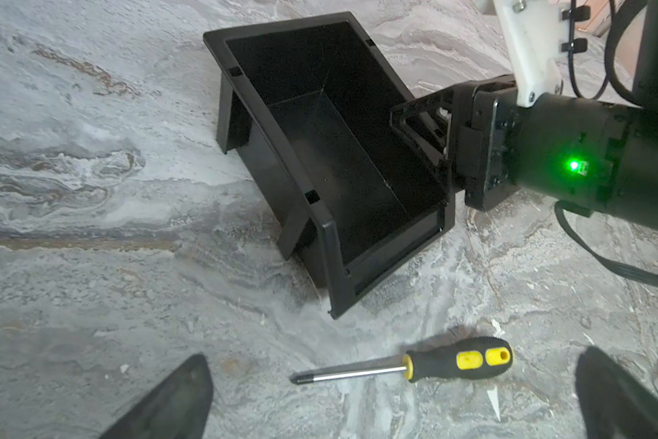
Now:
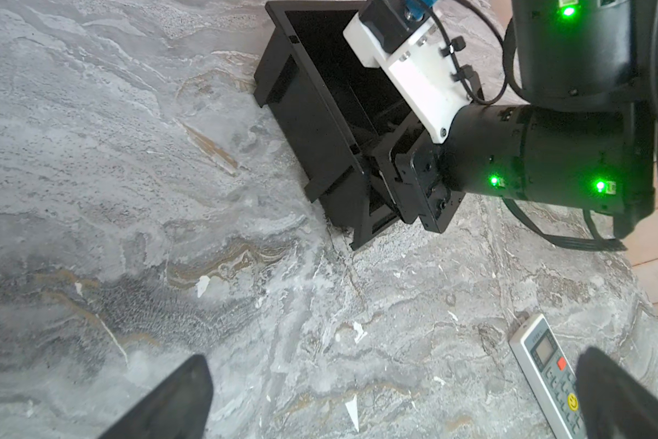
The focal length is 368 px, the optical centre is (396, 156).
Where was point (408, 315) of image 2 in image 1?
[542, 326]
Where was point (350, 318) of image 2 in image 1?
[488, 314]
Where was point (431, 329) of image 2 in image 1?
[567, 346]
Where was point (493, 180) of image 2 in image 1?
moved
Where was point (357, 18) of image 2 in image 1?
moved
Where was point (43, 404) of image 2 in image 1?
[270, 319]
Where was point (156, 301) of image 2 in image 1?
hidden
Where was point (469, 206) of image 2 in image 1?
[600, 236]
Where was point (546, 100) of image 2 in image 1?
moved
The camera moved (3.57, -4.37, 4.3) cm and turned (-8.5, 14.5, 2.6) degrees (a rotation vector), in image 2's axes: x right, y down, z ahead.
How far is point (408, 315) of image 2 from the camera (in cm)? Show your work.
Match in image 1: (542, 326)
Lens distortion: small, but non-square pixels can throw off triangulation
Estimated depth ≈ 31.4 cm
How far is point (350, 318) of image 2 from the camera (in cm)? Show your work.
Match in image 1: (488, 314)
Lens distortion: small, but non-square pixels can throw off triangulation
Estimated depth ≈ 28.3 cm
